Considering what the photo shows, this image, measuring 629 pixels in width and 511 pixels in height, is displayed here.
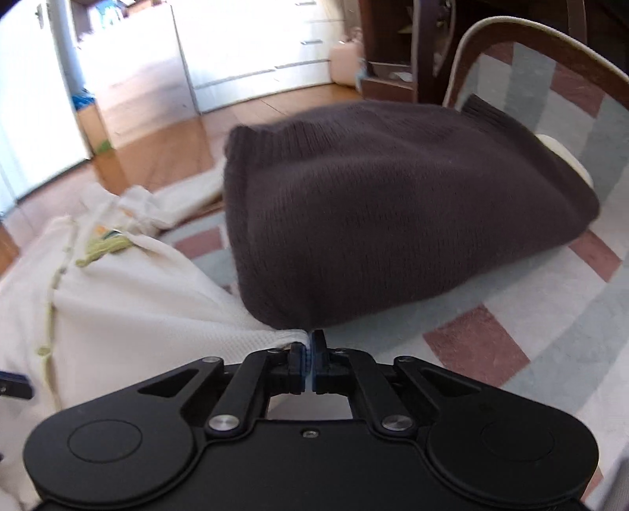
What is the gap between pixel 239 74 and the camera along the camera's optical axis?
1.173m

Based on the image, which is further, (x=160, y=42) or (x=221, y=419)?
(x=160, y=42)

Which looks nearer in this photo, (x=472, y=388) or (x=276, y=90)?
(x=472, y=388)

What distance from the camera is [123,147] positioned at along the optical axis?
3.792ft

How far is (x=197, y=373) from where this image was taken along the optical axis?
0.079 meters

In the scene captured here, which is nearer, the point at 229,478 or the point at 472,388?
the point at 229,478

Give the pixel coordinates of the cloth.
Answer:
(138,307)

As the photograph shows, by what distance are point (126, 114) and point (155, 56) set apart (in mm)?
313

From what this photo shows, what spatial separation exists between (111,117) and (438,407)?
1589 millimetres

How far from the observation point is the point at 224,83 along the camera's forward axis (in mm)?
1175

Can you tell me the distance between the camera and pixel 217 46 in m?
1.047

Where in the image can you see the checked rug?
[531,315]

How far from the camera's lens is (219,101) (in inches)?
48.19

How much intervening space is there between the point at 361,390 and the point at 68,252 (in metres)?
0.570

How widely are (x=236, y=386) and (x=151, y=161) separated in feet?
3.441

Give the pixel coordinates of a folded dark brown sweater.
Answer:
(393, 212)

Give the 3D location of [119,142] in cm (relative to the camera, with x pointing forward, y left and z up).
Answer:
(113.1, 93.3, 63.7)

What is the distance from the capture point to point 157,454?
0.141ft

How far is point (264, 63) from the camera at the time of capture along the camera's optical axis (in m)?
1.180

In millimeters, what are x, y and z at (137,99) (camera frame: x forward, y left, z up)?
(1048, 816, 823)
